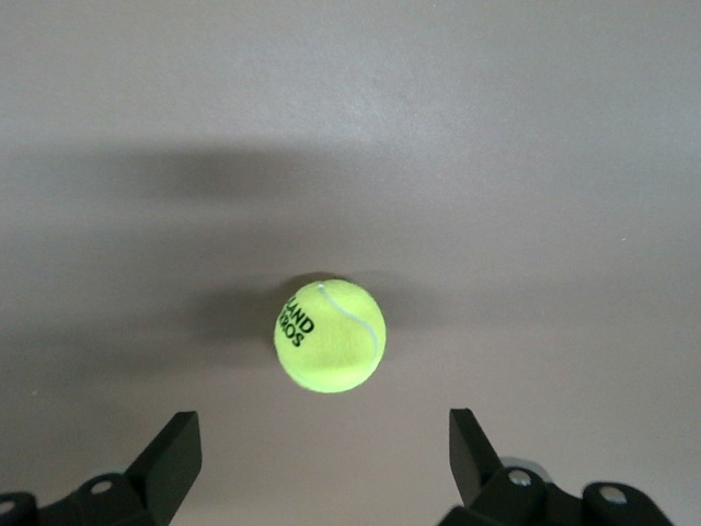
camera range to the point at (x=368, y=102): 25.6 cm
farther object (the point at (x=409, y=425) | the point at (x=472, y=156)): the point at (x=409, y=425)
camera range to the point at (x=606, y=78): 26.9 cm
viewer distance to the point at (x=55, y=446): 28.7 cm
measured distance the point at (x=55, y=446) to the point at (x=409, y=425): 24.8 cm
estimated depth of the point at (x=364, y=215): 27.3 cm
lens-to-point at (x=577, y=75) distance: 26.6 cm
